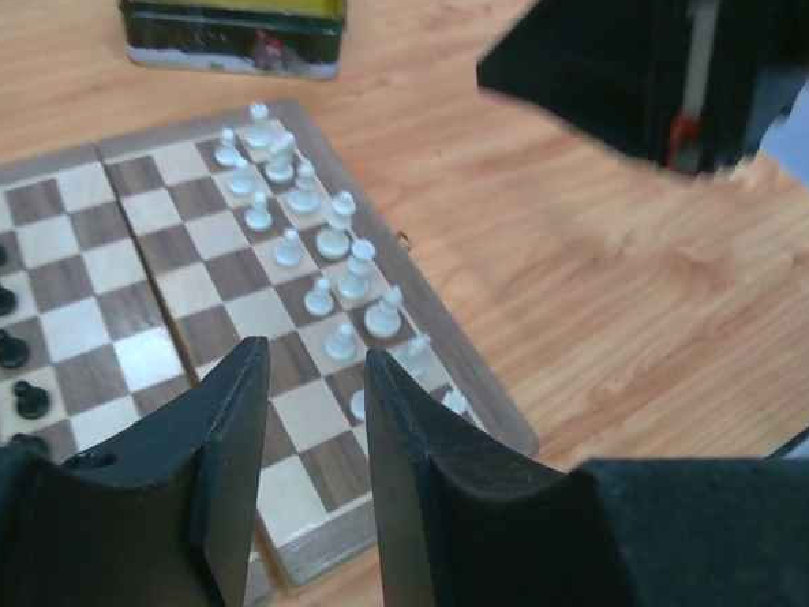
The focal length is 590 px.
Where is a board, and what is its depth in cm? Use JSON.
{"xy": [138, 272], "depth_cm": 32.5}
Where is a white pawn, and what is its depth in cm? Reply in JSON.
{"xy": [259, 218], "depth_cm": 35.2}
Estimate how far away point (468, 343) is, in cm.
32.8
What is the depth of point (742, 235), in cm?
43.5
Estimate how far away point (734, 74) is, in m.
0.131
